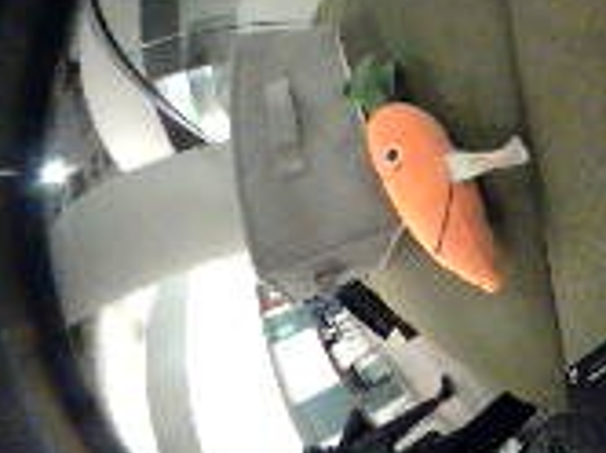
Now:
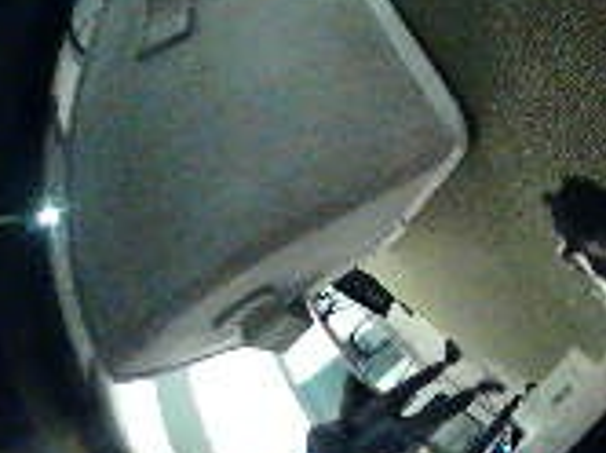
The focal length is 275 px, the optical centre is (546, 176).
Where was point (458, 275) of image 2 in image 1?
[417, 280]
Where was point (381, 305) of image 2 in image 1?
[384, 328]
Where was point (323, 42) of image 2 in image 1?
[360, 183]
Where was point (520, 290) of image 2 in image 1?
[437, 286]
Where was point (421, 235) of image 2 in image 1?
[401, 258]
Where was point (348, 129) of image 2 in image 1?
[369, 215]
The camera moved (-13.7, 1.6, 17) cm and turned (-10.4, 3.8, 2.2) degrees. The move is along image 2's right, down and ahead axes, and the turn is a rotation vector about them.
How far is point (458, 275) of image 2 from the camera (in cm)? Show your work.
Same point in image 1: (417, 280)
Lens distortion: too large to triangulate
Depth ≈ 19.2 cm
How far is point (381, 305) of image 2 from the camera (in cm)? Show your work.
Same point in image 1: (384, 328)
Lens distortion: too large to triangulate
Depth ≈ 92.8 cm
